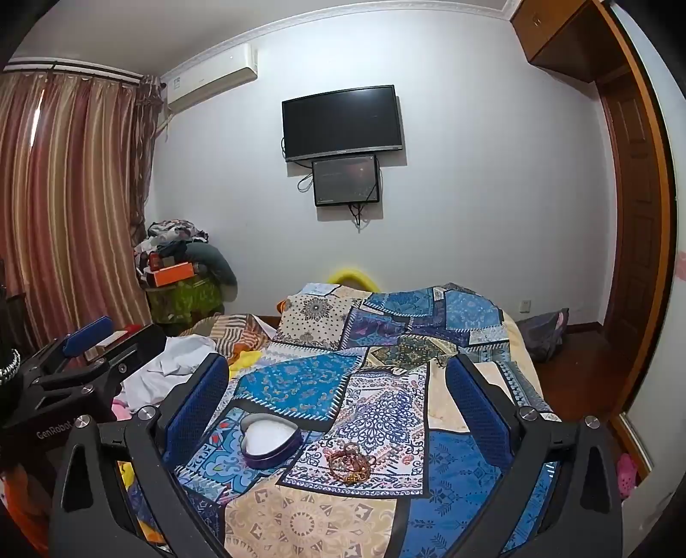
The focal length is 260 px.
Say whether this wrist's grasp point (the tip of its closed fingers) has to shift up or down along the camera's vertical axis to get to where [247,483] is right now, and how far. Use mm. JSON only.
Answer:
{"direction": "down", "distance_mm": 241}

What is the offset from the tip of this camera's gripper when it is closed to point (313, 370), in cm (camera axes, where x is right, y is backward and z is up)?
(-4.9, -45.3, -16.0)

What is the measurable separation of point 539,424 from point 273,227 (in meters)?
1.816

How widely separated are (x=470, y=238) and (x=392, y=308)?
90.6 centimetres

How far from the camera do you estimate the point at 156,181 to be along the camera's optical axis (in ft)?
6.162

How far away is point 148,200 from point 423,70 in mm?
2413

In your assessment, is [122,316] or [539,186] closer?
[539,186]

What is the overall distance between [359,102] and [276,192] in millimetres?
807

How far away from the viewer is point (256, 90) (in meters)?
1.491

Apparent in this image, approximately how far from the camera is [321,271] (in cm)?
176.5

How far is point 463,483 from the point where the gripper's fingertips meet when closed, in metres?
0.249

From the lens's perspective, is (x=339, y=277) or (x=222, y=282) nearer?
(x=339, y=277)

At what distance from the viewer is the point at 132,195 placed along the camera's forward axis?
1636 mm

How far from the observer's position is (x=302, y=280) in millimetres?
1812

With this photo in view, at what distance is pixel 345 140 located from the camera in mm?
1421

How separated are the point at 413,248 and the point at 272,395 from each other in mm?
1334

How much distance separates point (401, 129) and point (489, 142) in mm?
575

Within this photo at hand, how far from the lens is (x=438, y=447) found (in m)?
0.286

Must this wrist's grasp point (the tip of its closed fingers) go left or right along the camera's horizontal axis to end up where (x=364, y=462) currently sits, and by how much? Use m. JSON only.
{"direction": "right", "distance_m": 0.038}

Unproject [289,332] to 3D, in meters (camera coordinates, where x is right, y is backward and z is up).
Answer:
(-0.146, -0.840, -0.157)

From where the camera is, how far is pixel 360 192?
1.490 metres

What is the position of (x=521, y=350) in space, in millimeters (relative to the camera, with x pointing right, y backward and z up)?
(536, -605, -192)

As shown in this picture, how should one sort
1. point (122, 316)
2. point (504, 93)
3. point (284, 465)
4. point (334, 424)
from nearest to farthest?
point (284, 465) → point (334, 424) → point (504, 93) → point (122, 316)

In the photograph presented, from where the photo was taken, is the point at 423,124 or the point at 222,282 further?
the point at 222,282

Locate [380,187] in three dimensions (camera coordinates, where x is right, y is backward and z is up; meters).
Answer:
(0.281, -1.523, 0.585)

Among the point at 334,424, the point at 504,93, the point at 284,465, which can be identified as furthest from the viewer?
the point at 504,93

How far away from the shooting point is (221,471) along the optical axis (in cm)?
29.6
